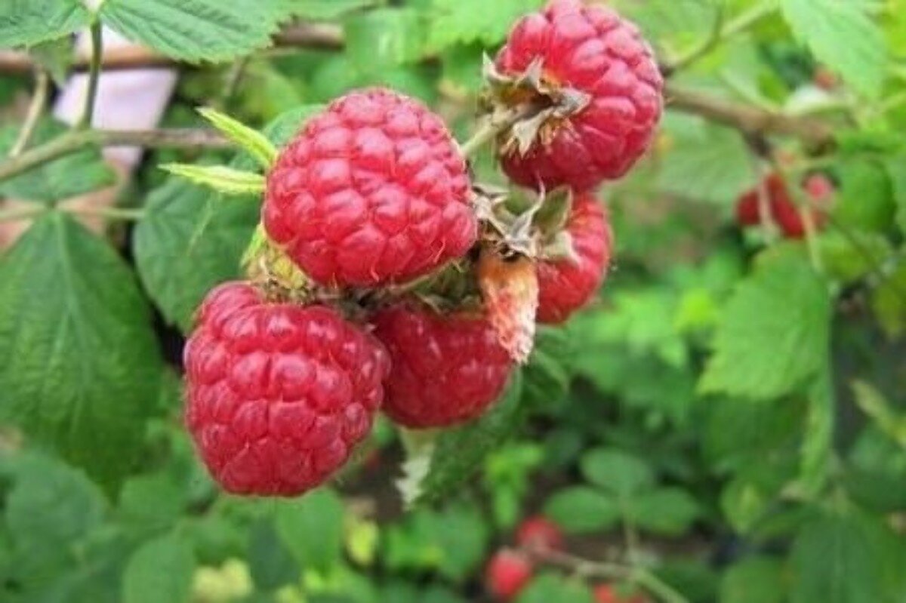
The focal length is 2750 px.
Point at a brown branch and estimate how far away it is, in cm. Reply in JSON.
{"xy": [748, 116], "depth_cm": 43.8}
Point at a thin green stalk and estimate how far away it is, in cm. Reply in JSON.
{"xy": [92, 76], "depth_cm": 33.8}
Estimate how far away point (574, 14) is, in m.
0.313
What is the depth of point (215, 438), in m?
0.297
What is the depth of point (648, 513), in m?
0.613
